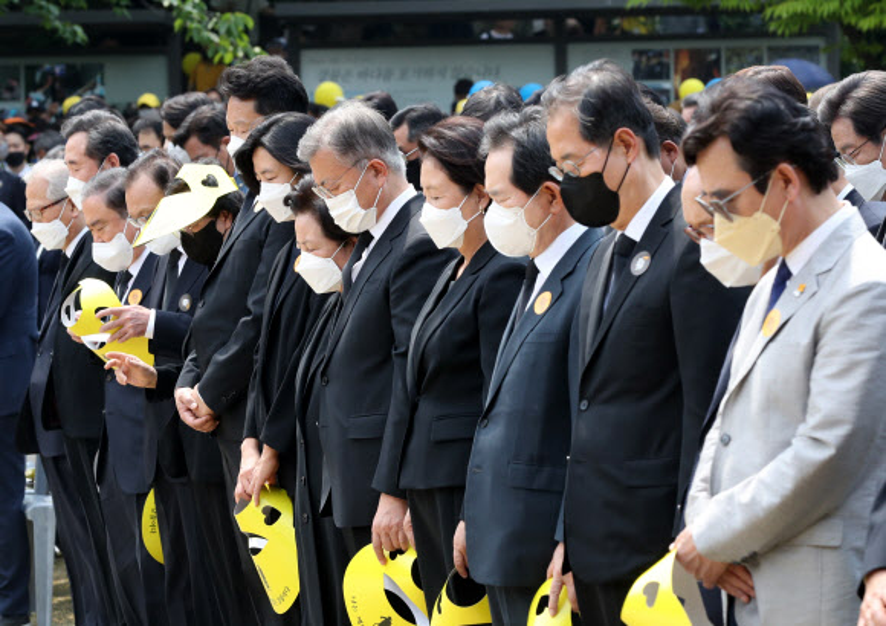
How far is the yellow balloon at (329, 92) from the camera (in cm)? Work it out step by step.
Opposite edges: (313, 94), (344, 94)
Physical span ~ 28.8 cm
Span in the image = 344 - 313 = 31 px
Focal length ~ 2760 px
Distance = focal length * physical span / span in the image = 2760 * 28.8 / 31 = 2564.1 cm
